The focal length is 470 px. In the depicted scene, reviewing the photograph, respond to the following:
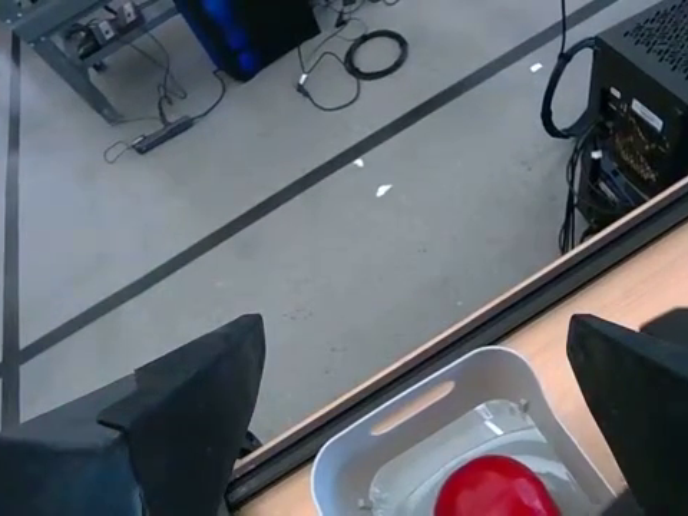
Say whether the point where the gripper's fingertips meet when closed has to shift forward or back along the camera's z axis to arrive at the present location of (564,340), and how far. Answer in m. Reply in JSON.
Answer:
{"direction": "forward", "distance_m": 0.209}

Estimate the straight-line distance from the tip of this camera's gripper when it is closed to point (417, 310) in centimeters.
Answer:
122.8

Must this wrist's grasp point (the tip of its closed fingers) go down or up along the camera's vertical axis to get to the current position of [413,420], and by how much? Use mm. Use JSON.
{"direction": "down", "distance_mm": 81}

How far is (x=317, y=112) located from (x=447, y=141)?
60.0cm

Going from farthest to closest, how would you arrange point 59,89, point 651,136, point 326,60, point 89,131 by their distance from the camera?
point 59,89
point 89,131
point 326,60
point 651,136

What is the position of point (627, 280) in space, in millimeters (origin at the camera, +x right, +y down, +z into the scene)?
(206, 16, 324)

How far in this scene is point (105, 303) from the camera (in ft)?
5.743

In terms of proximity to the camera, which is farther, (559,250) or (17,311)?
(17,311)

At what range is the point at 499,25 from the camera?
1.848 metres

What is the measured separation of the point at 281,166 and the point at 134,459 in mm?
1817

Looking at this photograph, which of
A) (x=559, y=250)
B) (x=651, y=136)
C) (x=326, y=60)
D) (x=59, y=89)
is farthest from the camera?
(x=59, y=89)

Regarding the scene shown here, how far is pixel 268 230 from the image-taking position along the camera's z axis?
5.479ft

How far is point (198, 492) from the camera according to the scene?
3.00 inches

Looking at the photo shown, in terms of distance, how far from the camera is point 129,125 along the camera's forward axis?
7.647 ft

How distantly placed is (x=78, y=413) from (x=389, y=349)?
1252 mm

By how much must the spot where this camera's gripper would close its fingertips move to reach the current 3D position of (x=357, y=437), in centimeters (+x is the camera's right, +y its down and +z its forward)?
(-0.9, 8.3, 15.7)

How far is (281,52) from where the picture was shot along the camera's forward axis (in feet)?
7.287

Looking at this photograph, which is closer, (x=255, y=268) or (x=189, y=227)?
(x=255, y=268)

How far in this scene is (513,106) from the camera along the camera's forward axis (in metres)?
1.593

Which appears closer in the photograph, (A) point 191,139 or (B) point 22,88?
(A) point 191,139

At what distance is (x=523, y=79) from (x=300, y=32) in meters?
1.099

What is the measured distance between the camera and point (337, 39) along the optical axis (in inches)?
84.92

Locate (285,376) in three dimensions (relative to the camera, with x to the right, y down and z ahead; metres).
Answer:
(-0.165, 0.340, 1.347)

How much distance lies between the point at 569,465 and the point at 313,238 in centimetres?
135.1

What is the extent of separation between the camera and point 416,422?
0.941 feet

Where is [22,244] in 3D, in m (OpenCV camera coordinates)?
(-1.410, -0.060, 2.120)

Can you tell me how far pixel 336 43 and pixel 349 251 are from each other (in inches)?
45.53
